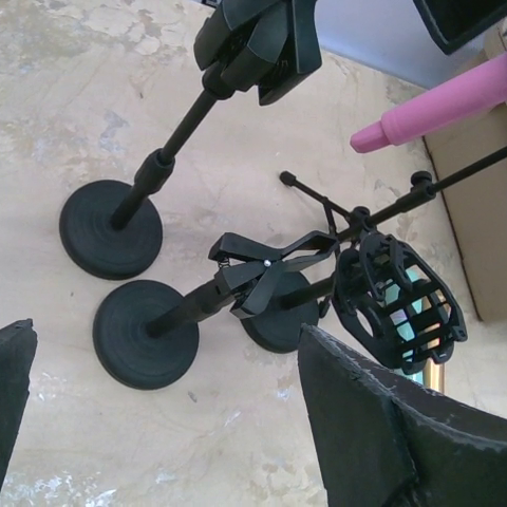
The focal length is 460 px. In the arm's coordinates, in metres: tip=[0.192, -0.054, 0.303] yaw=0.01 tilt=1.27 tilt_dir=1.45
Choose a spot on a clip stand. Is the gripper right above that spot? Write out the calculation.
Clip stand: at (258, 50)
Spot straight below the gripper: (44, 406)
Error right in the picture ≈ 0.033 m
Error up in the picture ≈ 0.127 m
Picture right, in the arm's axes = (cos(yaw), sin(yaw)) = (cos(0.01), sin(0.01)) = (1.000, 0.010)
Picture up, in the arm's axes = (-sin(yaw), cos(yaw)) = (-0.010, 1.000)
Move = error right · picture right + error up · picture up = 0.033 · (1.000, 0.010) + 0.127 · (-0.010, 1.000) = (0.032, 0.127) m
Target = tip + move = (0.192, -0.054) + (0.032, 0.127) = (0.224, 0.073) m
Length of the move = √(0.032² + 0.127²) = 0.131 m
Lined up (within 0.02 m)? 0.131 ≥ 0.02, so no
